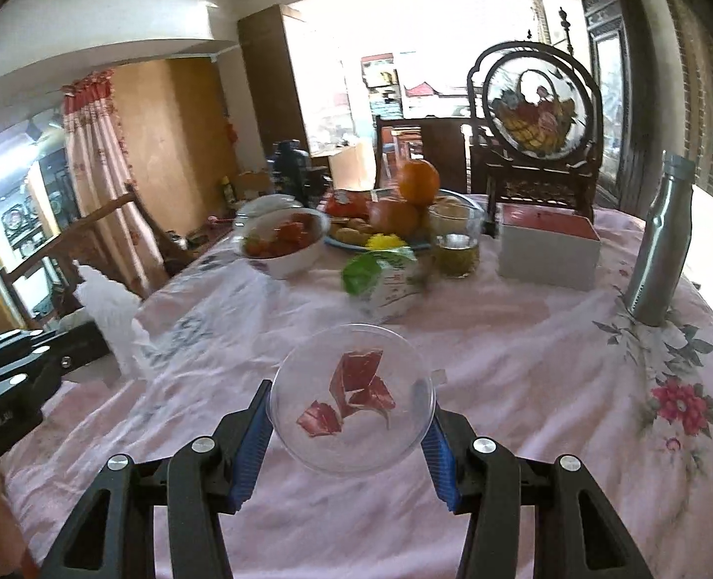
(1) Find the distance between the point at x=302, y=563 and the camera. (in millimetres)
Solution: 136
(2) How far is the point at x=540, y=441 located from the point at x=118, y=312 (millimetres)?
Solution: 292
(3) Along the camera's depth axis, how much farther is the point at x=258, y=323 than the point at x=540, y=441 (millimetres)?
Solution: 183
